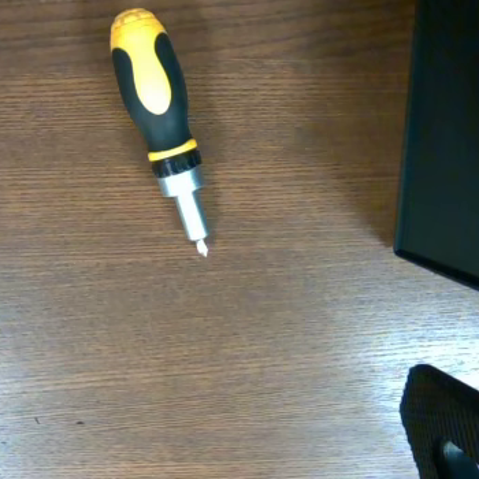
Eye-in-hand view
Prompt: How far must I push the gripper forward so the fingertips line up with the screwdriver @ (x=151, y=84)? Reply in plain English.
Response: The along-axis distance from the fingertips to the screwdriver @ (x=151, y=84) works out to 133 mm.

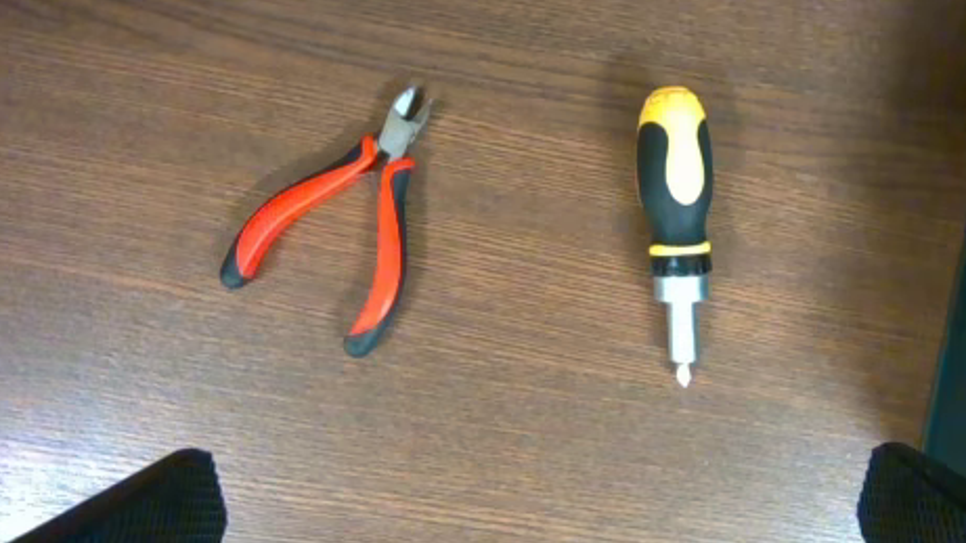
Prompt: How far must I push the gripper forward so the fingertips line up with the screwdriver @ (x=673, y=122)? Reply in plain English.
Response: The along-axis distance from the fingertips to the screwdriver @ (x=673, y=122) works out to 185 mm.

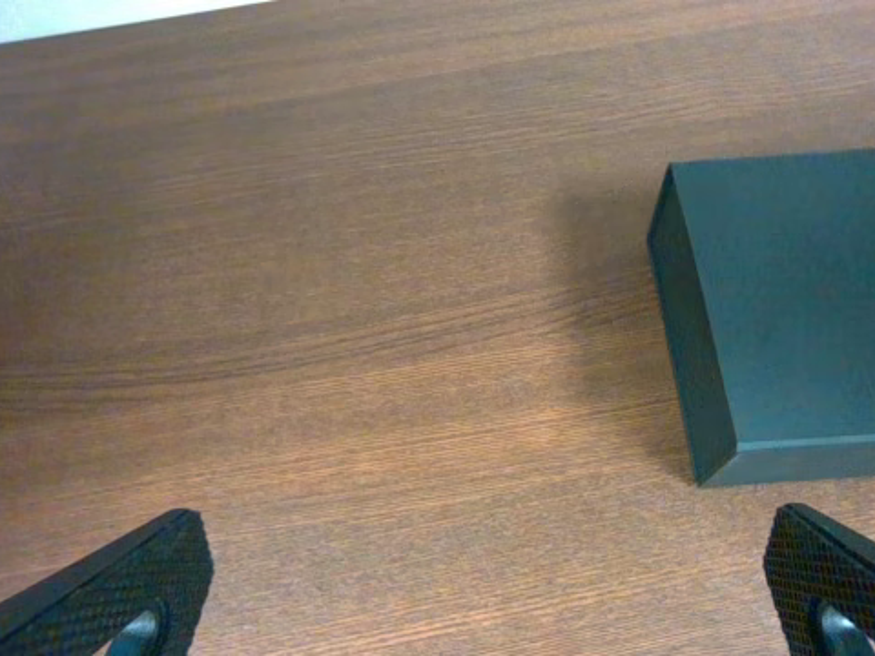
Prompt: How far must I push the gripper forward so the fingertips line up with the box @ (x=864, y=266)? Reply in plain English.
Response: The along-axis distance from the fingertips to the box @ (x=864, y=266) works out to 236 mm.

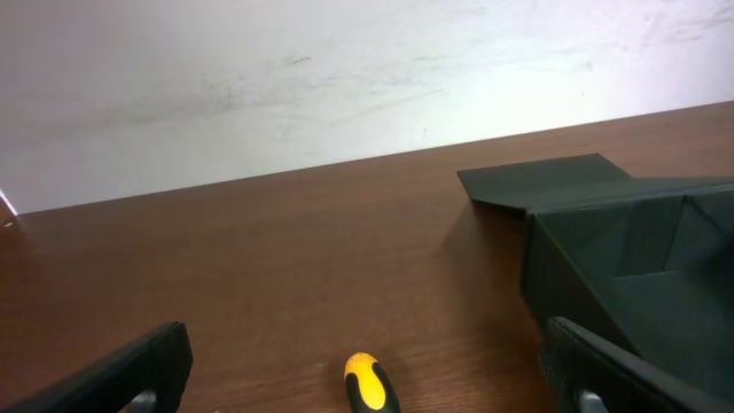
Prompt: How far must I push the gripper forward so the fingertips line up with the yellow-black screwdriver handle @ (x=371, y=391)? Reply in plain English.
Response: The along-axis distance from the fingertips to the yellow-black screwdriver handle @ (x=371, y=391) works out to 88 mm.

